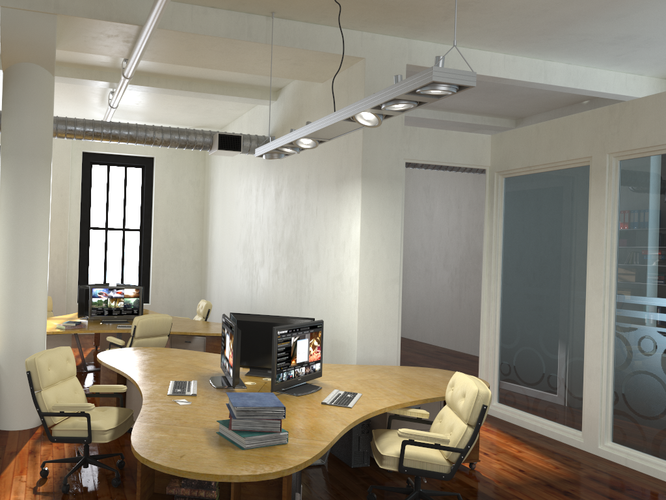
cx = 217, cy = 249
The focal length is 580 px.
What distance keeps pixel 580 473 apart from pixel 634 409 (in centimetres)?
86

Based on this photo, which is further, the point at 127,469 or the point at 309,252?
the point at 309,252

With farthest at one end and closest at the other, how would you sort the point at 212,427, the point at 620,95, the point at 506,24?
the point at 620,95
the point at 506,24
the point at 212,427

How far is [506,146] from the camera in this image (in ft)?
22.6

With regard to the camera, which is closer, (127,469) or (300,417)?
(300,417)

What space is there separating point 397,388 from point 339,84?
3.95 metres

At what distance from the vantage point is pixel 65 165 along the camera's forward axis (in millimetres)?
12129

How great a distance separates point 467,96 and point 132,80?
17.2ft

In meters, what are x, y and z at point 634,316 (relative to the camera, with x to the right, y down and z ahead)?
(3.90, 0.62, 5.40)

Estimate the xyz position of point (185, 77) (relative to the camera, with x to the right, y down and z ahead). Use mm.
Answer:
(-486, -2562, 8557)

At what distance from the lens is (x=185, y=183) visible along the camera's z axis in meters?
13.1

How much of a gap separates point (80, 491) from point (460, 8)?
19.0ft

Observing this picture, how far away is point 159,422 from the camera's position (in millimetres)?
3755

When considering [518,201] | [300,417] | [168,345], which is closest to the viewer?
[300,417]

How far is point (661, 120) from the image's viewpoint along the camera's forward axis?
5135 mm

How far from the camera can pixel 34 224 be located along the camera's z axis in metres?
5.88

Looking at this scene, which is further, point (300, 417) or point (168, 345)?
point (168, 345)

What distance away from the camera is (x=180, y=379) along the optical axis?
5.02m

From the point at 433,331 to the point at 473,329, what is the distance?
1.22 m

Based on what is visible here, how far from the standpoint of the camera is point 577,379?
5953 millimetres

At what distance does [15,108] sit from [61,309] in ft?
22.8

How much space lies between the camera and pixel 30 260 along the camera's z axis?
5861 millimetres

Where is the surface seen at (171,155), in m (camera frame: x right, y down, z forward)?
(-1.05, -2.13, 13.01)
